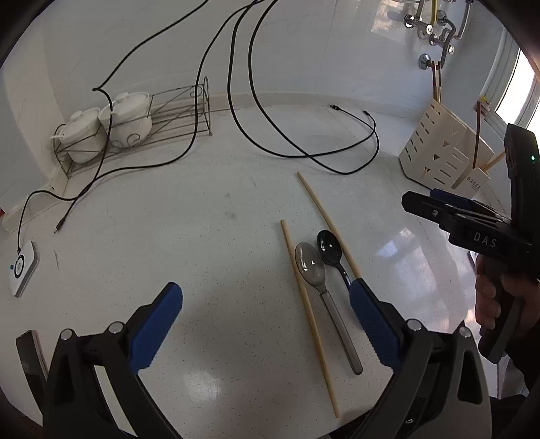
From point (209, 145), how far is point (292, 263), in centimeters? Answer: about 23.9 cm
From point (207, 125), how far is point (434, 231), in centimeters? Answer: about 46.4 cm
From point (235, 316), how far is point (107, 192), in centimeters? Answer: about 26.7 cm
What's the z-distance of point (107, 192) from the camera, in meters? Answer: about 0.250 m
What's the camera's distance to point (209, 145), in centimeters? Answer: about 32.4 cm
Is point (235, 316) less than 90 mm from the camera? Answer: nope
